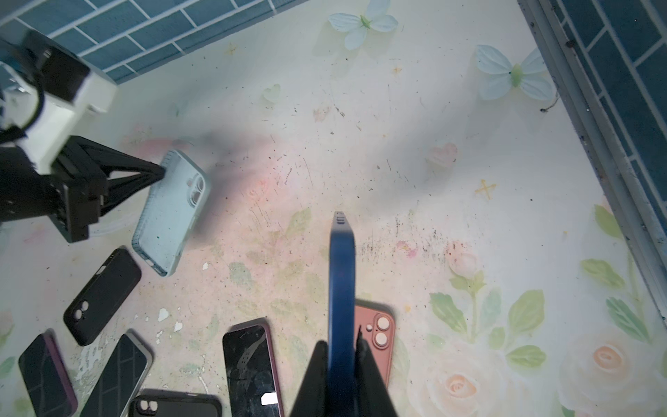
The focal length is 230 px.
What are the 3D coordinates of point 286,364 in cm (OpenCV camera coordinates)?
(-7.2, 18.6, 32.0)

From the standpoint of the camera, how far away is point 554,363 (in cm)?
25.8

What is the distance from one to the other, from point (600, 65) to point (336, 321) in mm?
492

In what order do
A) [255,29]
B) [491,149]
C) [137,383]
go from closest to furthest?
1. [491,149]
2. [137,383]
3. [255,29]

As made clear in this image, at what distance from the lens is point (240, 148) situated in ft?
1.31

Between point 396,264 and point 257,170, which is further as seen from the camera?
point 257,170

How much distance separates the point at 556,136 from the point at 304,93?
358 millimetres

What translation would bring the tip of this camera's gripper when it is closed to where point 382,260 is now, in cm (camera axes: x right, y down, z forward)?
(5.9, 0.2, 22.2)

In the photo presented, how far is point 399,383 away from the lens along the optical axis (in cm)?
28.5

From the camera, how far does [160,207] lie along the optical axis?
0.30m

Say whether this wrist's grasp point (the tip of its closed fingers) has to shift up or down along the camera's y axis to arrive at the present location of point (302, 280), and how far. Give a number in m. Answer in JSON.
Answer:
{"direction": "down", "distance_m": 0.033}

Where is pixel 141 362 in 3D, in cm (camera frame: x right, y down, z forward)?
(-30.4, 20.7, 35.9)

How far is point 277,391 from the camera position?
31.1 cm

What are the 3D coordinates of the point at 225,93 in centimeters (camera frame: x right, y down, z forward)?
(-20.8, -21.5, 43.0)

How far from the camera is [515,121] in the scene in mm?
311

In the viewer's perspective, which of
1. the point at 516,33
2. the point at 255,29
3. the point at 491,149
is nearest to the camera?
the point at 491,149

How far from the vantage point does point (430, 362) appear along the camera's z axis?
0.927 ft

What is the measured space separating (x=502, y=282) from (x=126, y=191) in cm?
43.8

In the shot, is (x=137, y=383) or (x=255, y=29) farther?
(x=255, y=29)

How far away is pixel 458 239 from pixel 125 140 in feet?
2.05

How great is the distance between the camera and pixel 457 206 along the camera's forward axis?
1.010 feet

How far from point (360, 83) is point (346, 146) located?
0.10 metres

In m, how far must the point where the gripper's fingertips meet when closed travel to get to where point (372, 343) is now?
0.23

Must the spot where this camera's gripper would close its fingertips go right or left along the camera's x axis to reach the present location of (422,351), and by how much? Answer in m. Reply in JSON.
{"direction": "right", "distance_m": 0.103}

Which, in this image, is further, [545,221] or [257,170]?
[257,170]

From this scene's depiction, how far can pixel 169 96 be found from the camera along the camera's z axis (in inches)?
18.14

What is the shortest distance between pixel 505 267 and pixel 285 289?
28.7 cm
